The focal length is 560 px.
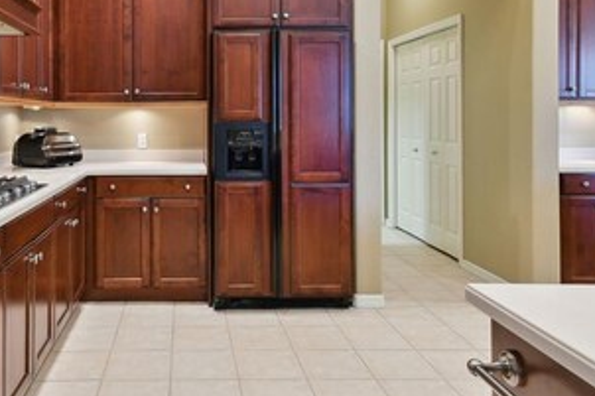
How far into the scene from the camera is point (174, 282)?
156 inches

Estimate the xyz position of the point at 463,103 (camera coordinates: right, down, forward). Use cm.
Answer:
(138, -85, 515)

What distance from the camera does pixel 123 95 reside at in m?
3.94

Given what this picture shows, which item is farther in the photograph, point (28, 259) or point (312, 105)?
point (312, 105)

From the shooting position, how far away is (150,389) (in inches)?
110

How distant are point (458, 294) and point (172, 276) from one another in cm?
213

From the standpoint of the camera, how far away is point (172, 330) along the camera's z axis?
3545mm

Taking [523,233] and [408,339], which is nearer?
[408,339]

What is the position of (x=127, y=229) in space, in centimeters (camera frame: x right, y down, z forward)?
(-121, 22, 382)

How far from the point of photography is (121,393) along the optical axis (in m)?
2.73

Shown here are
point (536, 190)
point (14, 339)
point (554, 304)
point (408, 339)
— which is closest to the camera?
point (554, 304)

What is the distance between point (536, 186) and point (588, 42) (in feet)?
4.13

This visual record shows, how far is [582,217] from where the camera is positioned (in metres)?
4.51

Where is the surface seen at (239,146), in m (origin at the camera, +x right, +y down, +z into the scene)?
(-0.42, -0.36, 3.84)

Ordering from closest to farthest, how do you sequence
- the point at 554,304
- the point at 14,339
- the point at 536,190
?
the point at 554,304, the point at 14,339, the point at 536,190

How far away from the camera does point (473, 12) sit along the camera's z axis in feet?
16.0

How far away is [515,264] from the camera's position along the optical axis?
183 inches

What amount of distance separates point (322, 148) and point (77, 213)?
1.70 meters

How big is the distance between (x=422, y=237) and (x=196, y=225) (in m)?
3.09

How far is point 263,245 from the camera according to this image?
13.0ft

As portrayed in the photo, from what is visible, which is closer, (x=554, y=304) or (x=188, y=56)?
(x=554, y=304)

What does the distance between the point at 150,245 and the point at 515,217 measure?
106 inches

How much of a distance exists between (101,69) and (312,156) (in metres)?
1.67
